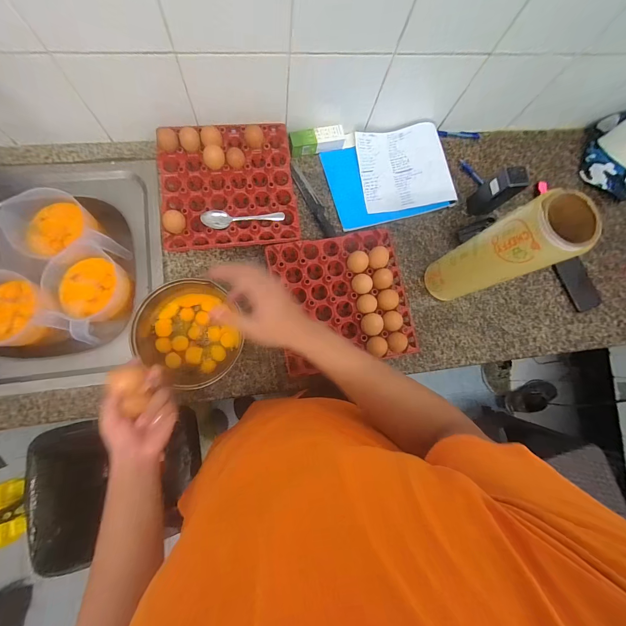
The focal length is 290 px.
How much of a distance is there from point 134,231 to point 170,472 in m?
0.621

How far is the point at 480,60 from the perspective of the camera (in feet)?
2.017

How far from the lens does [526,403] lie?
153.6 centimetres

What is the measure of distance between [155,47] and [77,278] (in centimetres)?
47.4

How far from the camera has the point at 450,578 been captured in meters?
0.170

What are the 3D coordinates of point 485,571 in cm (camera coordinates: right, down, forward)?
(9.9, 15.0, 17.0)

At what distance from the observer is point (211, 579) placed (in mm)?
209

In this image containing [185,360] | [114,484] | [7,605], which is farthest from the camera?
[7,605]

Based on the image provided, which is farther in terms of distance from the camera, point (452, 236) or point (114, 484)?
point (452, 236)

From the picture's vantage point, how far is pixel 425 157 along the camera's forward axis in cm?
75.5

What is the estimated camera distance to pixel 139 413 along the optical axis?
404mm

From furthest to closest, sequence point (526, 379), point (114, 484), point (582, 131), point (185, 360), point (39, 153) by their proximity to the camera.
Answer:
1. point (526, 379)
2. point (582, 131)
3. point (39, 153)
4. point (185, 360)
5. point (114, 484)

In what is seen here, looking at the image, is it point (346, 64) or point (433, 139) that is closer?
point (346, 64)

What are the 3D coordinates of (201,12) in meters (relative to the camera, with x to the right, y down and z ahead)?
(-0.181, -0.485, 0.472)

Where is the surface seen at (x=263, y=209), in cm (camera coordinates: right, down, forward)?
(-11.4, -23.3, 65.9)

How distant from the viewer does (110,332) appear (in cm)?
66.3

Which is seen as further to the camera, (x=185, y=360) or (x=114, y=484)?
(x=185, y=360)

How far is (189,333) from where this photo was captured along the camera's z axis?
57.8 centimetres

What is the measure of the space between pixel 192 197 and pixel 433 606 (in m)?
0.712

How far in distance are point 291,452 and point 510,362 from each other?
1.670m

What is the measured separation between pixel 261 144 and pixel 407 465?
0.668 metres

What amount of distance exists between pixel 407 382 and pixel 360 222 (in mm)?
442

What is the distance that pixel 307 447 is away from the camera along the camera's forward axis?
318mm
